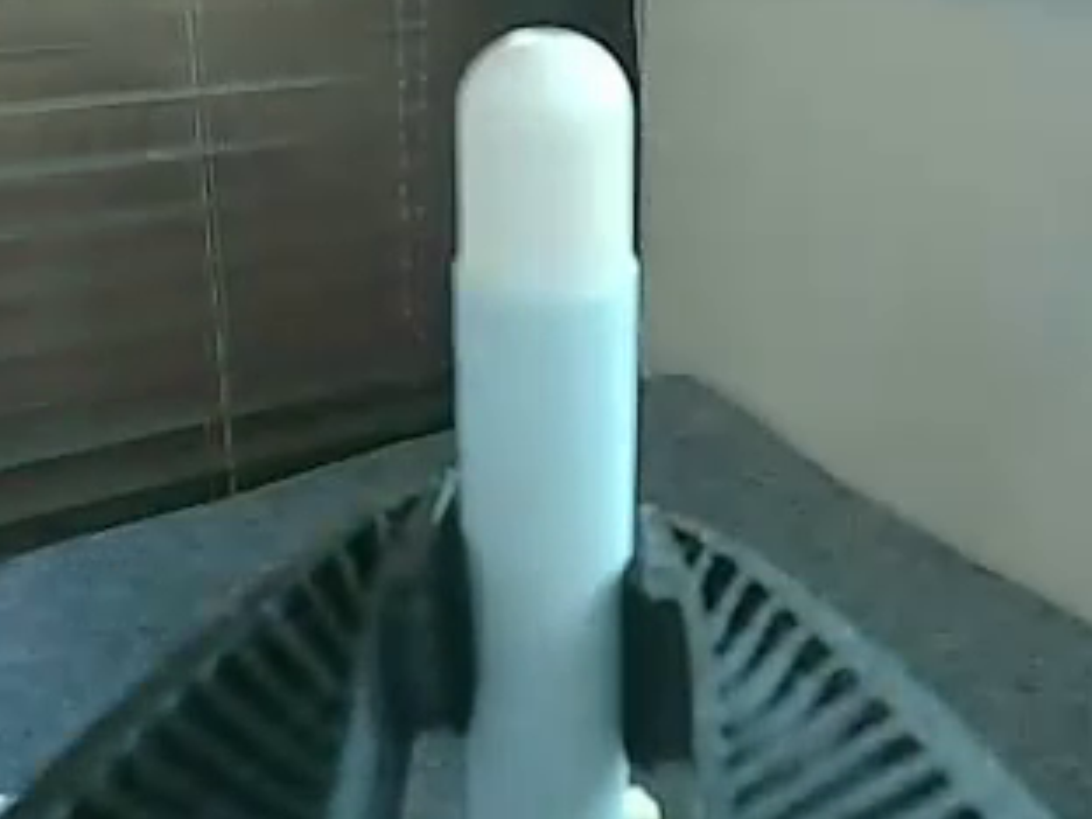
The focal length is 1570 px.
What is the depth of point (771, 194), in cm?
63.5
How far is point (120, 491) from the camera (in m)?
0.64
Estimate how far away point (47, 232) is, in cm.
60.4
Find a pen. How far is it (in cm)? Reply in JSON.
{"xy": [544, 309], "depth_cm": 11.2}
